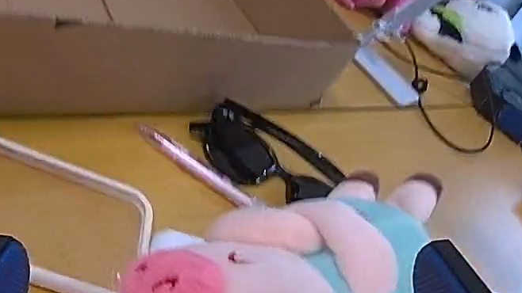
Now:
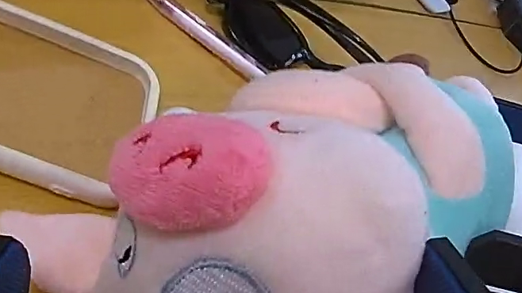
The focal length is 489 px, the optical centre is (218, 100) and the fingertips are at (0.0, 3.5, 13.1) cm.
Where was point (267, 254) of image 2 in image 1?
out of view
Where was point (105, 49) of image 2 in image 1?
[108, 184]
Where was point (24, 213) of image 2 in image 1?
out of view
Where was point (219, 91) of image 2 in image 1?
[201, 210]
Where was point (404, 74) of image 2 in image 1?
[335, 208]
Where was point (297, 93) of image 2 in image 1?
[254, 226]
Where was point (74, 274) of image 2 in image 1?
out of view
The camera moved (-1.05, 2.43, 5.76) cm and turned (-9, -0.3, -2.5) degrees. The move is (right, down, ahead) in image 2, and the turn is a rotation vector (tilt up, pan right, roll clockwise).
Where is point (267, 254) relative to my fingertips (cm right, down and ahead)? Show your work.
In image 1: out of view, so can't triangulate
Estimated depth: about 9.5 cm
Right of the camera = (x - centre x) * depth / focal length = (267 - 218) * 9.5 / 489 = 1.0 cm
Down from the camera = (y - centre y) * depth / focal length = (254 - 100) * 9.5 / 489 = 3.0 cm
From the fingertips = (right, down, depth) - fingertips = (1.0, 3.0, 9.5) - (0.0, 3.5, 13.1) = (1.0, -0.5, -3.6) cm
Would the fingertips close on that exact spot? maybe
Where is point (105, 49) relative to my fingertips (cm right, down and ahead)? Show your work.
In image 1: (108, 184)
Lens distortion: too large to triangulate
Estimated depth: about 21.3 cm
Right of the camera = (x - centre x) * depth / focal length = (105 - 218) * 21.3 / 489 = -4.9 cm
Down from the camera = (y - centre y) * depth / focal length = (49 - 100) * 21.3 / 489 = -2.2 cm
From the fingertips = (right, down, depth) - fingertips = (-4.9, -2.2, 21.3) - (0.0, 3.5, 13.1) = (-4.9, -5.7, 8.2) cm
Would the fingertips close on that exact spot? no
